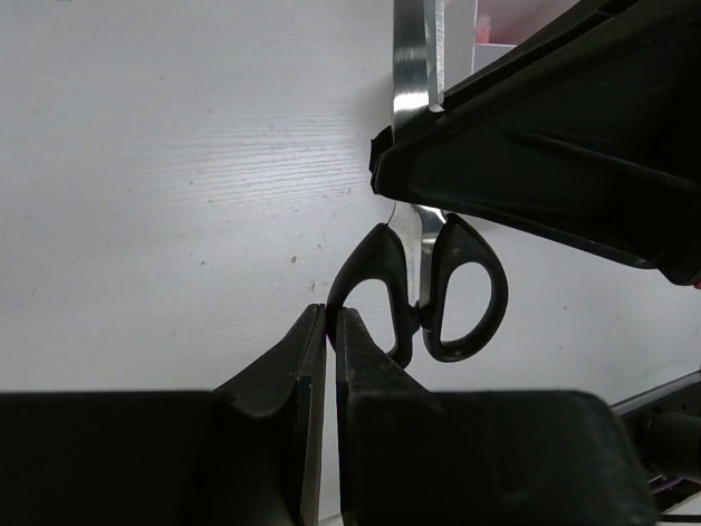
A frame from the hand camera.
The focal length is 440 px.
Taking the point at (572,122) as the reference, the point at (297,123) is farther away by 10.3 inches.
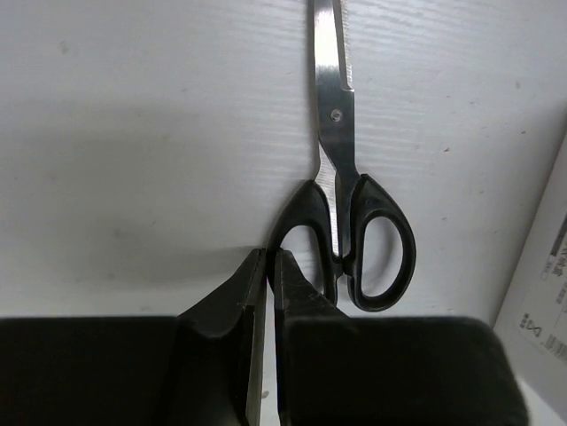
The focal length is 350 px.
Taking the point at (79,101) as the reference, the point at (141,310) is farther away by 1.2 inches.
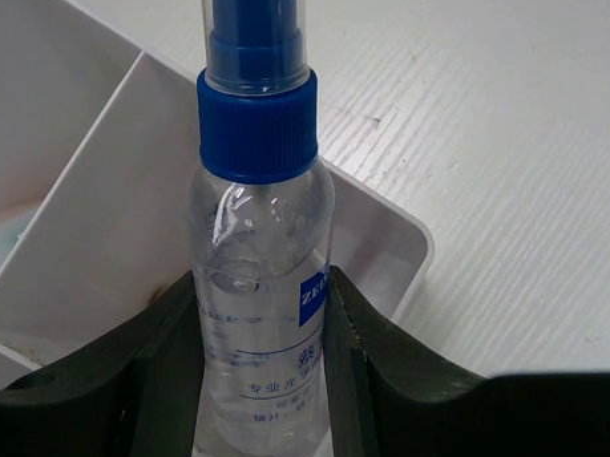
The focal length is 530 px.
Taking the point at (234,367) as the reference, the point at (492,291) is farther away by 3.8 inches.
